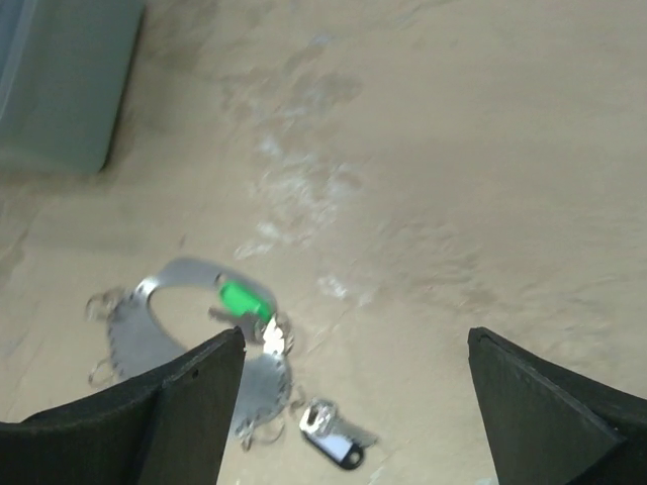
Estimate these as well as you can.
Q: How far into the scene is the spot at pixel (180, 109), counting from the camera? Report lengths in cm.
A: Around 40.8cm
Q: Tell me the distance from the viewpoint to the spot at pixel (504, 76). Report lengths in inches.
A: Around 12.5in
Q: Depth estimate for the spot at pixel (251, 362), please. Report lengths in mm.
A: Around 334mm
